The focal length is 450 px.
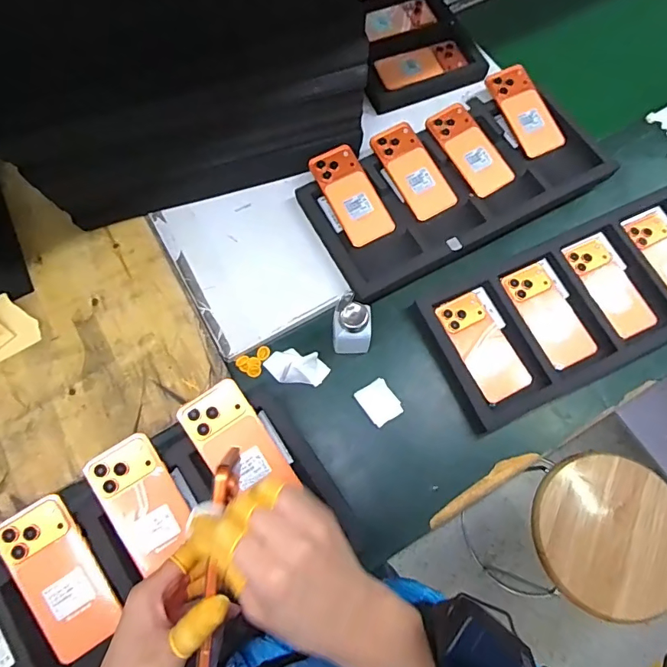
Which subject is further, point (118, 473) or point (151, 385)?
point (151, 385)

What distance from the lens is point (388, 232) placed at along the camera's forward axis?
0.764 metres

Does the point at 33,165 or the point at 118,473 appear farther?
the point at 33,165

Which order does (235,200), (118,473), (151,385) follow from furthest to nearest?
(235,200)
(151,385)
(118,473)

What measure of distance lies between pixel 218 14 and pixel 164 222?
0.346m

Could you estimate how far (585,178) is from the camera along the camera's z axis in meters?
0.791

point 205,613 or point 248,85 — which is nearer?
point 205,613

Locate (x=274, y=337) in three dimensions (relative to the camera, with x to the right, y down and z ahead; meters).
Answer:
(-0.093, 0.007, 0.721)

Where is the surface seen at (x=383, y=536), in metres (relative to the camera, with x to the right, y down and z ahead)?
(0.072, 0.292, 0.654)

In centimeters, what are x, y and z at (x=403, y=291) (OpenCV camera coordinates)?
(11.4, -6.8, 73.8)

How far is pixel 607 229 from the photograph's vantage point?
80.8 cm

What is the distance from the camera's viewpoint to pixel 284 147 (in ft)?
2.515

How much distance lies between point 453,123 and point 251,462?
67.0 centimetres

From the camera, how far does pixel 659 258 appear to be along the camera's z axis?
0.793 meters

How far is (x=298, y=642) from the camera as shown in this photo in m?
0.276

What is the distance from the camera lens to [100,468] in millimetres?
527

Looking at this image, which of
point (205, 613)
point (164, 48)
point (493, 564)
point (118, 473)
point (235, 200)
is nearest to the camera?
point (205, 613)

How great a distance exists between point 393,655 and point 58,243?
0.870 m

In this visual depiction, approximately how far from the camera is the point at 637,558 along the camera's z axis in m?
0.942

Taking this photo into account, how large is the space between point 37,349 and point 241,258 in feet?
1.239

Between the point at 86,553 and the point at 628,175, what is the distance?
3.468ft

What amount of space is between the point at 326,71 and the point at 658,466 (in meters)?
1.504

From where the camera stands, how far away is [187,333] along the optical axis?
735 mm
